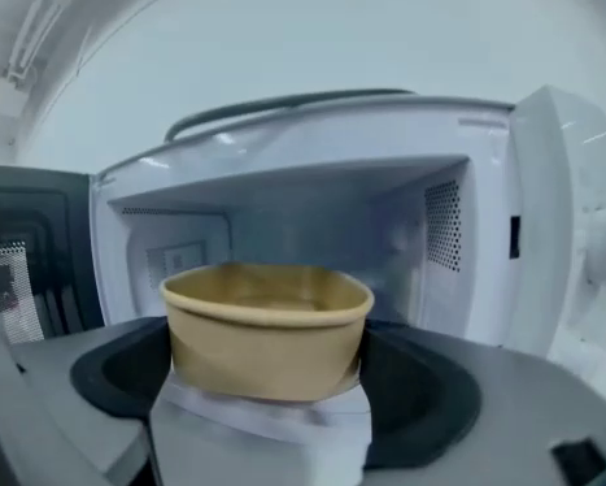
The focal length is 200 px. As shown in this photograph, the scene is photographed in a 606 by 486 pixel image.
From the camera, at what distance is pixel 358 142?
0.100 m

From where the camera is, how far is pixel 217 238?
1.191 feet

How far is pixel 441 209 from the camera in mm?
132

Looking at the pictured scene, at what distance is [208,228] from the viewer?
33.3 cm

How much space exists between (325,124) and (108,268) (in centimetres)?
23.4

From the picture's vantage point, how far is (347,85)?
0.376 meters

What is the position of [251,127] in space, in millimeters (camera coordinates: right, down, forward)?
(-29, -68, 101)

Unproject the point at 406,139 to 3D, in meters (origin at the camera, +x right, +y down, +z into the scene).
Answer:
(0.059, -0.054, 0.096)

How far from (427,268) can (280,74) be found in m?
0.517

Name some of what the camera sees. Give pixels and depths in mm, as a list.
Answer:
- container (269, 330): 63 mm

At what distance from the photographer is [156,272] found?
21.8cm

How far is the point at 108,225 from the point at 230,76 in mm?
520

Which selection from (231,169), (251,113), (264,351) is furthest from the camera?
(231,169)

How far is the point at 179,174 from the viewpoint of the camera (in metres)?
0.119

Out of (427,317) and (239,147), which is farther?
(427,317)

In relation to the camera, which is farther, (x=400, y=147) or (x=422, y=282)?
(x=422, y=282)

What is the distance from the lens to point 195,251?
0.308m

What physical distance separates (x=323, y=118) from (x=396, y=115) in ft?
0.131
